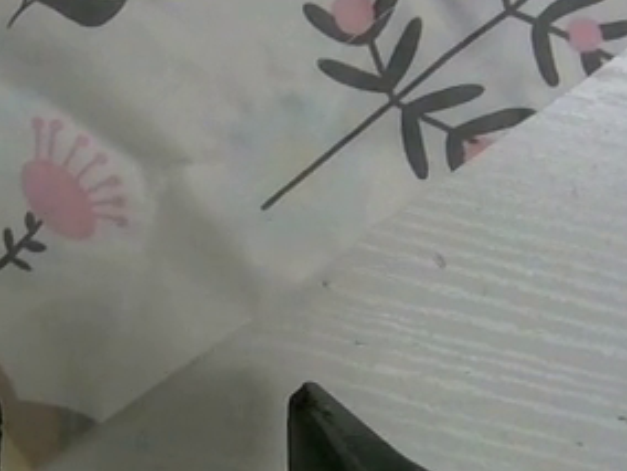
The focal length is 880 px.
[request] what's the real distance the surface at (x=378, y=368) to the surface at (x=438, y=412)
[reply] 14 mm
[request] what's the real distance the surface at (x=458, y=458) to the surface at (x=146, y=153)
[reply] 81 mm
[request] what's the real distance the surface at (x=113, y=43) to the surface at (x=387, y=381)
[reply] 79 mm
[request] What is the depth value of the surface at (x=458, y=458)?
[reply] 167 mm
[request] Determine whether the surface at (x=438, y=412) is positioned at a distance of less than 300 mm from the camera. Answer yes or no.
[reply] yes
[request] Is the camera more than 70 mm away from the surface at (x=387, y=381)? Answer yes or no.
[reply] yes
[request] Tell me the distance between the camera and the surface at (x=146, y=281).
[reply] 160 mm
